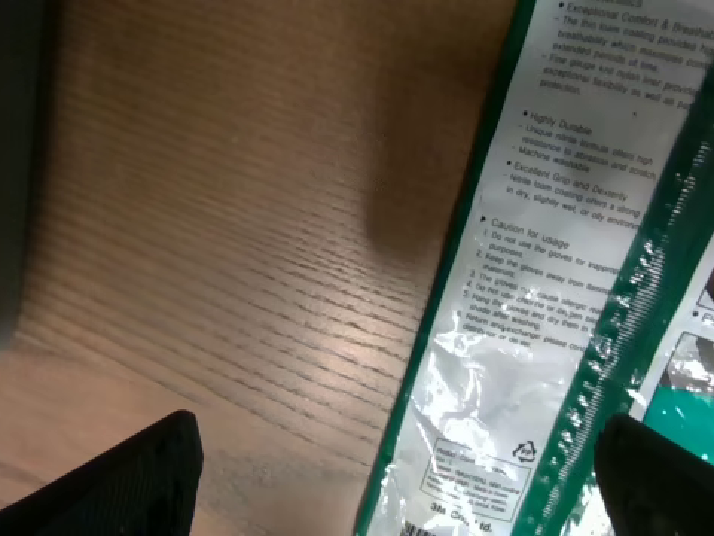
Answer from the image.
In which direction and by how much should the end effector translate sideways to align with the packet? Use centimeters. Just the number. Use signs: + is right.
9.8
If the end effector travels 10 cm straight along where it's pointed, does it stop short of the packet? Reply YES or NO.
NO.
